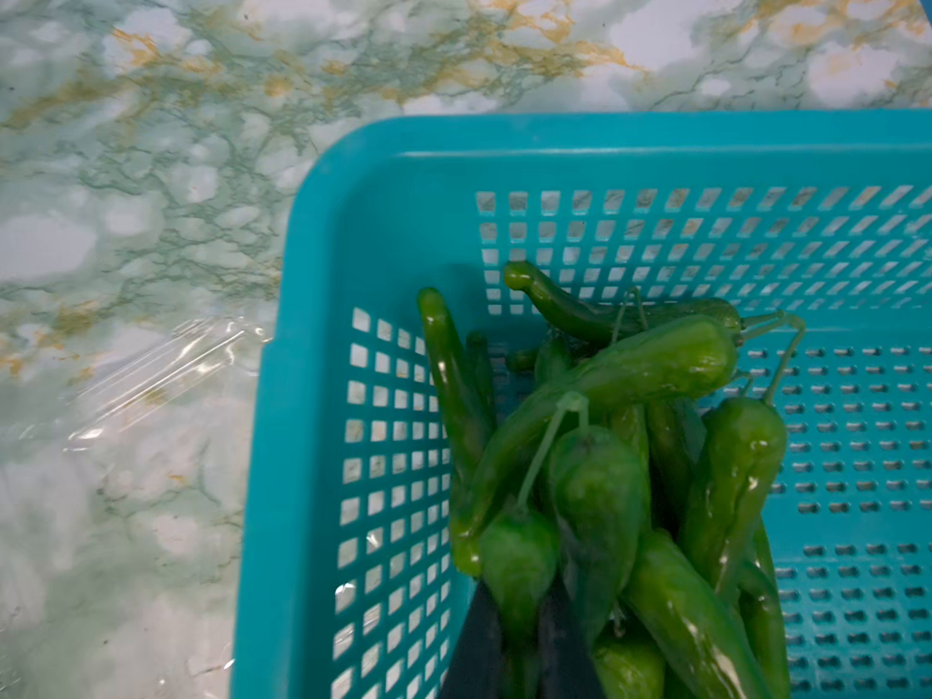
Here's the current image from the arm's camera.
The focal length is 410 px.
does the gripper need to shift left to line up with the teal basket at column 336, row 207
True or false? True
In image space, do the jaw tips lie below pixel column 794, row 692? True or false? False.
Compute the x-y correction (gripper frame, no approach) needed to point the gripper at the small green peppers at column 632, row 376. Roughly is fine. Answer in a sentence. Go 4 cm to the right and 3 cm up.
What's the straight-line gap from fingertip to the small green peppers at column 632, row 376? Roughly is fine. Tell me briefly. Approximately 6 cm.
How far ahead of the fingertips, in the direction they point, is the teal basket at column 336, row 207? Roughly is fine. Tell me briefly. 6 cm.
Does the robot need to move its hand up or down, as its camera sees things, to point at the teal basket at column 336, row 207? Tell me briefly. Up.
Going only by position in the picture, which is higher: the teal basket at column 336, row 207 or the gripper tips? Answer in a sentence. In the picture, the teal basket at column 336, row 207 appears higher than the gripper tips.
